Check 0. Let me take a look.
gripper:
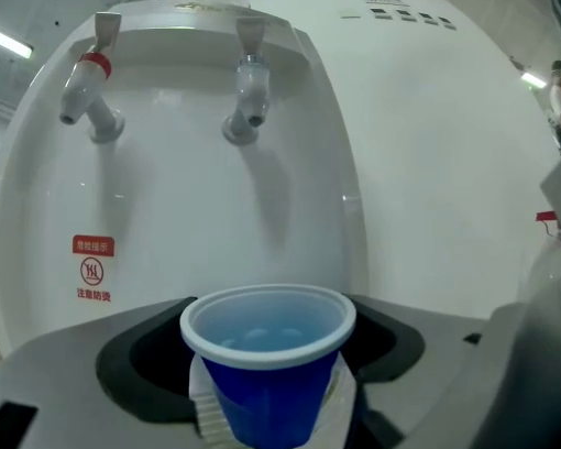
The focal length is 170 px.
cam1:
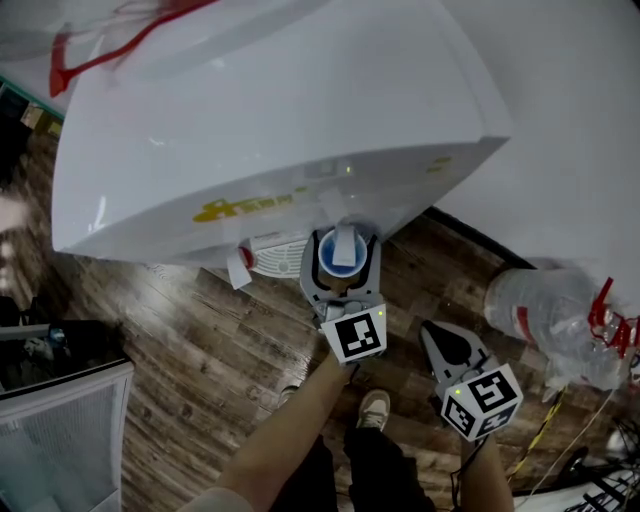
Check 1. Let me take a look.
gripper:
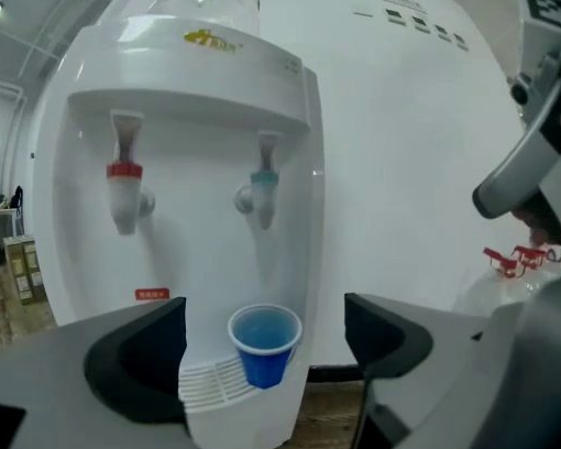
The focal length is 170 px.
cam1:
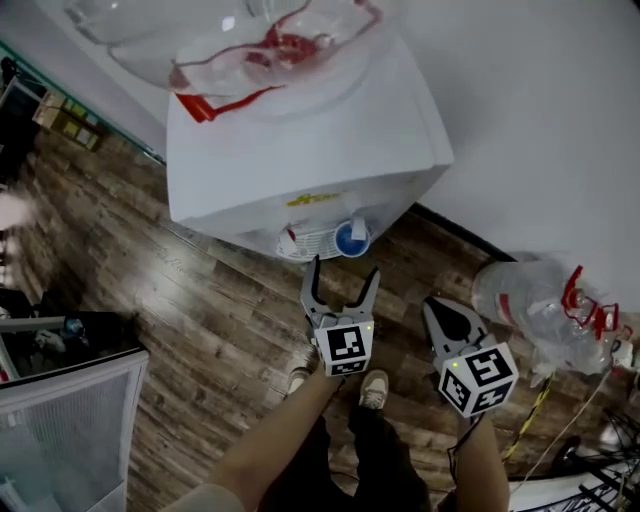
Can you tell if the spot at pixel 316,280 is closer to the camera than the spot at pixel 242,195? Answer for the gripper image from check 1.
No
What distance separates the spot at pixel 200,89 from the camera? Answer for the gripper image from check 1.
I'd estimate 10.6 cm.
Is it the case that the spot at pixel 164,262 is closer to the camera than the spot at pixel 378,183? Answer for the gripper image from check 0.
Yes
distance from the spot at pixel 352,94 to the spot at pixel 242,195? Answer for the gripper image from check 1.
Close to 49.4 cm.
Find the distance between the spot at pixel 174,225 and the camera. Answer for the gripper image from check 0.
About 10.5 cm from the camera.
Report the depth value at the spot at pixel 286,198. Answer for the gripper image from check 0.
It's 13.4 cm away.
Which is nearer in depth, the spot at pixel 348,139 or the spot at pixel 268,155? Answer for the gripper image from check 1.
The spot at pixel 268,155 is in front.
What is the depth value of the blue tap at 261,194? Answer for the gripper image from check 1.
13.6 cm, roughly.
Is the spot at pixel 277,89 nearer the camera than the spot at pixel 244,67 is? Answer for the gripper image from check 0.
No
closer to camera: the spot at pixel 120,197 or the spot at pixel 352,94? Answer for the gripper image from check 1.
The spot at pixel 120,197 is nearer the lens.
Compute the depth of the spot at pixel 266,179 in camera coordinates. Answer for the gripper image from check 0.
Roughly 13.0 cm from the viewpoint.
